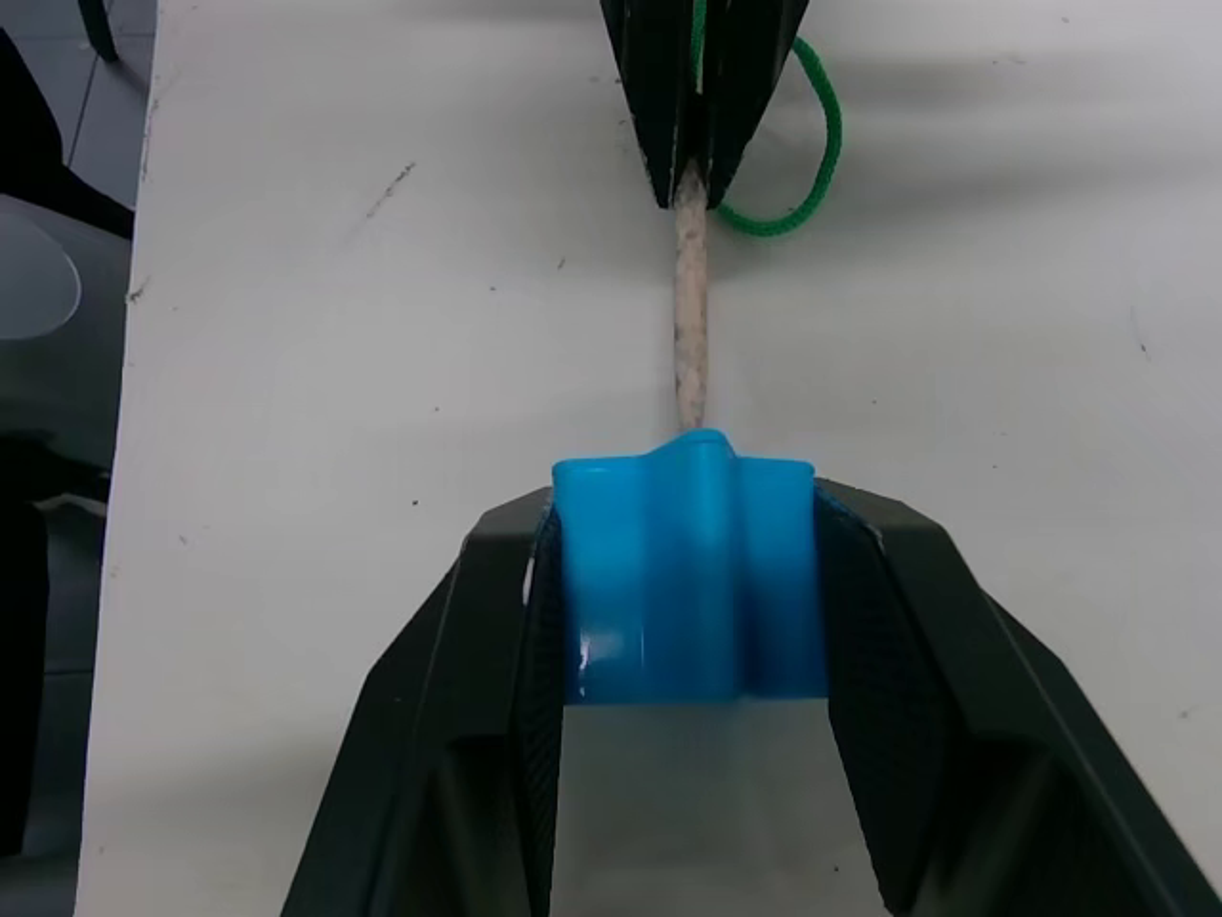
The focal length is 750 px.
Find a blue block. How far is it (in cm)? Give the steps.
Pixel: (690, 568)
Endpoints: (681, 437), (697, 700)
Span in the image = √((697 − 681)² + (700 − 437)²) = 263 px
Actual span ≈ 2.9 cm
Distance = focal length × actual span ÷ span in the image = 750 × 2.9 ÷ 263 = 8.3 cm
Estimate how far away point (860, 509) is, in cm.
8.2
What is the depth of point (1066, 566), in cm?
10.8
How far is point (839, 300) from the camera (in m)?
0.12
